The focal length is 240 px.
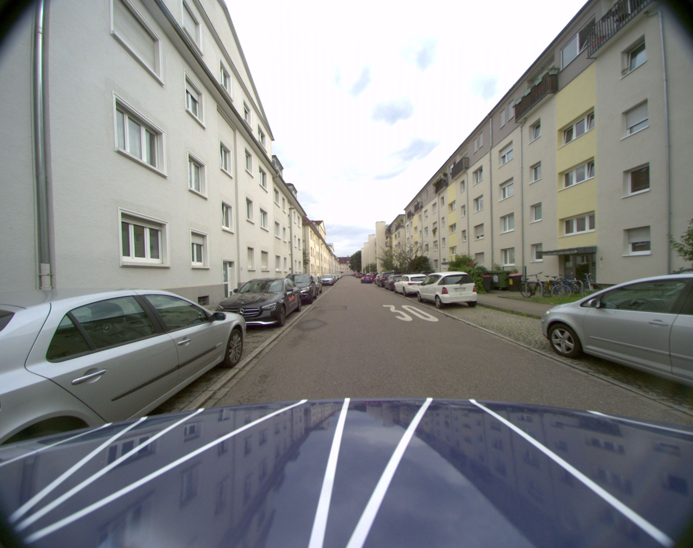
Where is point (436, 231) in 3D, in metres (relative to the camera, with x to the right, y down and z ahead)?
(12.79, -6.55, 35.16)

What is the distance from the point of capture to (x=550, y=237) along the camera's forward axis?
15477 mm

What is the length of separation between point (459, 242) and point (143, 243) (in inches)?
1111

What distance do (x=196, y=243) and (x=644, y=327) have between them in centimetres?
1264

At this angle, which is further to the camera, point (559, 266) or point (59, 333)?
point (559, 266)

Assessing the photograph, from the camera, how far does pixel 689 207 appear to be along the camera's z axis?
918 centimetres

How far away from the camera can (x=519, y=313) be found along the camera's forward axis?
8.95 metres

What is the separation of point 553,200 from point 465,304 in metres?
11.1

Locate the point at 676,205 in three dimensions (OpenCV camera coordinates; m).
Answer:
(12.89, -2.80, 9.55)

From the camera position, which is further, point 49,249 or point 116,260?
point 116,260

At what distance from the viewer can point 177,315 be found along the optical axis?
119 inches

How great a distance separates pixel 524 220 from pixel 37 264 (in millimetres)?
23324

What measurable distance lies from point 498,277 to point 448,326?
1096 centimetres

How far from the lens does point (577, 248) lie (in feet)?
45.1

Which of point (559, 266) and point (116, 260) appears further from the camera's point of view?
point (559, 266)

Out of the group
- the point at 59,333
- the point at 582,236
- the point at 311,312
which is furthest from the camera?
the point at 582,236

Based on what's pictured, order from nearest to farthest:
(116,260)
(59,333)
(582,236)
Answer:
(59,333), (116,260), (582,236)

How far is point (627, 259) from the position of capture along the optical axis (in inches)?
444

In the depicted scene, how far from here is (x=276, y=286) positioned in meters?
8.50

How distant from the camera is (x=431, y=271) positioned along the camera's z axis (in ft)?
104

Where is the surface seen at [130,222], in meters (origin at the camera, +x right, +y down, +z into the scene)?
(-6.37, -1.58, 7.12)

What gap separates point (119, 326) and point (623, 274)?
1772cm

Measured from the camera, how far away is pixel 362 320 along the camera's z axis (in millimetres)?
8717
